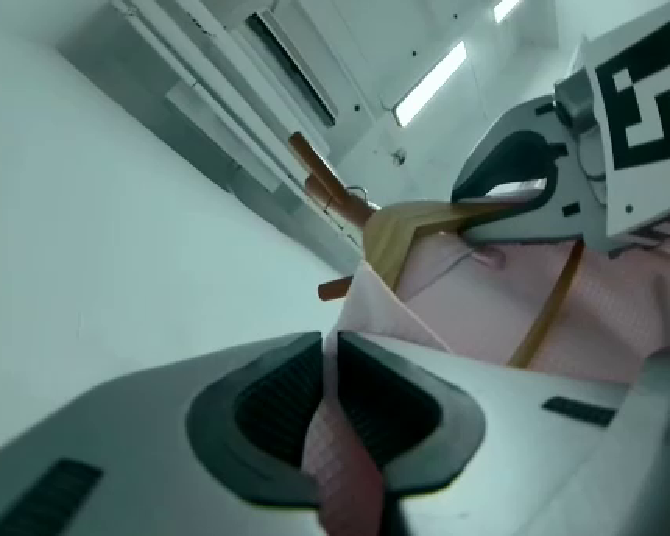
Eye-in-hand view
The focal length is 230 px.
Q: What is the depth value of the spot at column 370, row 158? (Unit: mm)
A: 1608 mm
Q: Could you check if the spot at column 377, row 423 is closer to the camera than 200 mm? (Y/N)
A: Y
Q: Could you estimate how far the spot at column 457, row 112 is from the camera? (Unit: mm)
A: 1813 mm
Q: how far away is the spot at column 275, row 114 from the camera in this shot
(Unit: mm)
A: 868 mm
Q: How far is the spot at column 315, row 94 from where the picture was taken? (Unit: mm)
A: 980 mm
